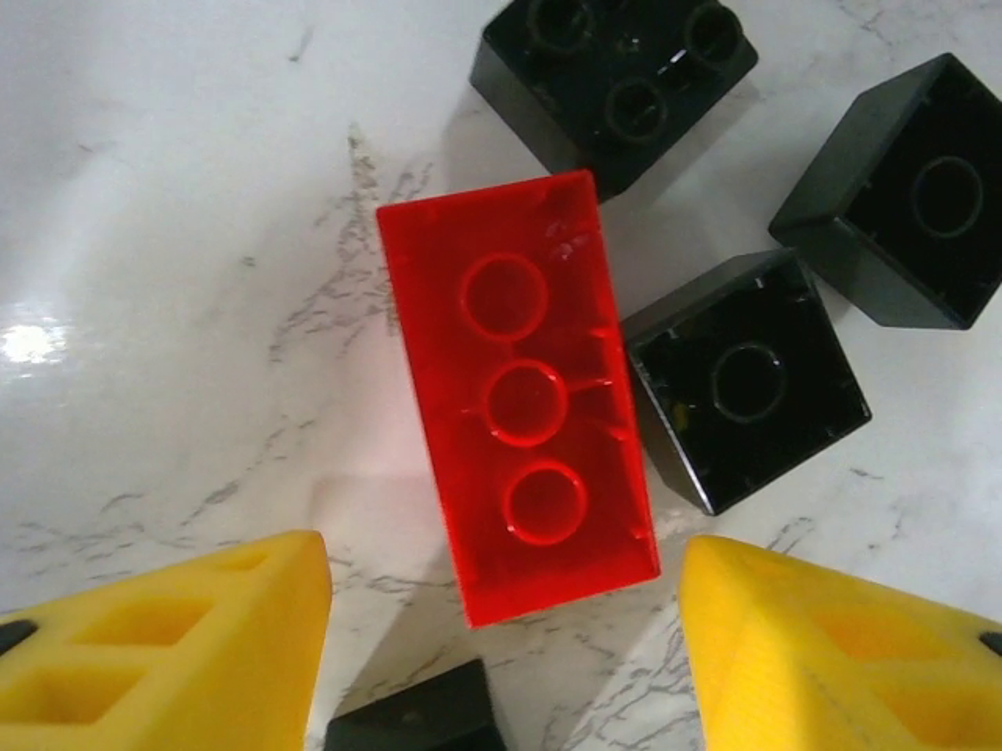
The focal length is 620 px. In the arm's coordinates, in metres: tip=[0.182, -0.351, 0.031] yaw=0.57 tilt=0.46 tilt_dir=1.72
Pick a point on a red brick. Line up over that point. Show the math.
Red brick: pixel (517, 399)
Going straight down, the gripper lands at: (505, 563)
Gap right in the image ≈ 0.002 m
Gap up in the image ≈ 0.026 m
Image right, in the arm's axes = (cos(yaw), sin(yaw)) = (cos(0.57), sin(0.57)) = (0.842, 0.540)
Image up, in the arm's axes = (-sin(yaw), cos(yaw)) = (-0.540, 0.842)
Move = gap right × image right + gap up × image up = 0.002 × (0.842, 0.540) + 0.026 × (-0.540, 0.842) = (-0.012, 0.023) m
New position = tip + move = (0.182, -0.351) + (-0.012, 0.023) = (0.170, -0.328) m
Distance to move = √((-0.012)² + 0.023²) = 0.026 m
Lined up before the move (within 0.02 m)? 0.026 ≥ 0.02, so no
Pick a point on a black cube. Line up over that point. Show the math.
Black cube: pixel (744, 384)
Going straight down, the gripper lands at: (505, 563)
Gap right in the image ≈ 0.039 m
Gap up in the image ≈ 0.027 m
Image right, in the arm's axes = (cos(yaw), sin(yaw)) = (cos(0.57), sin(0.57)) = (0.842, 0.540)
Image up, in the arm's axes = (-sin(yaw), cos(yaw)) = (-0.540, 0.842)
Move = gap right × image right + gap up × image up = 0.039 × (0.842, 0.540) + 0.027 × (-0.540, 0.842) = (0.018, 0.044) m
New position = tip + move = (0.182, -0.351) + (0.018, 0.044) = (0.200, -0.307) m
Distance to move = √(0.018² + 0.044²) = 0.048 m
Lined up before the move (within 0.02 m)? 0.048 ≥ 0.02, so no
